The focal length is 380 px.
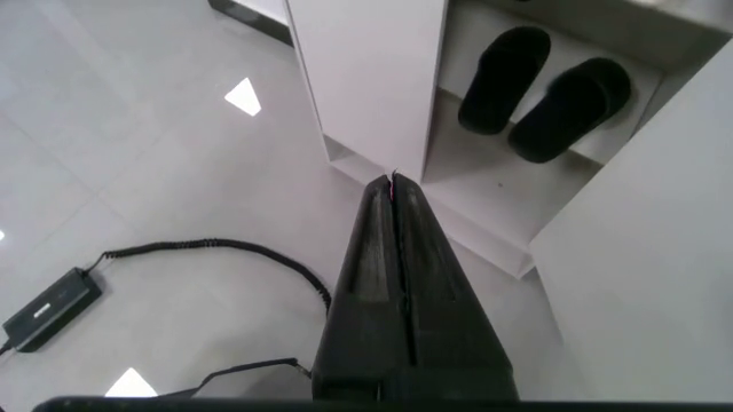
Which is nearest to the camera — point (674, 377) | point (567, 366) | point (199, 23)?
point (674, 377)

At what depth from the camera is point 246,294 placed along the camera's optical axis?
2.968 feet

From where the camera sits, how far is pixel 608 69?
1.880 ft

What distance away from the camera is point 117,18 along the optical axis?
133.3 cm

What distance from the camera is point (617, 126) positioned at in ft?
1.865

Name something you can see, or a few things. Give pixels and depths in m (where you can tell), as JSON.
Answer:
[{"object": "small adapter", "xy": [52, 303], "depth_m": 0.878}, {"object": "black slippers", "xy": [568, 110], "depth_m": 0.581}, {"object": "black cable", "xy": [206, 243]}]

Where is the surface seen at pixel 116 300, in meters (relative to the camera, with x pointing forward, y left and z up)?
(0.913, 0.613, -0.237)

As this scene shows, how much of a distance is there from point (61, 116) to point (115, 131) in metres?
0.203

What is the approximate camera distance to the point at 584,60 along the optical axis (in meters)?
0.622

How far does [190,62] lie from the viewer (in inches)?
48.97

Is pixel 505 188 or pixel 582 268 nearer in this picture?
pixel 582 268

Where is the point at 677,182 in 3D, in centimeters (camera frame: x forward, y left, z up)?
(39.2, -33.1, 2.3)

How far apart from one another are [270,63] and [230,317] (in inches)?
31.26

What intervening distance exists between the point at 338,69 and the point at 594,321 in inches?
23.04

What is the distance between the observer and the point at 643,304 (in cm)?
46.3

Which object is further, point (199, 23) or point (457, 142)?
point (199, 23)

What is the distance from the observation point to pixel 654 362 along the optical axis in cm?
46.4

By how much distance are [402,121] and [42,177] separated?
3.524ft
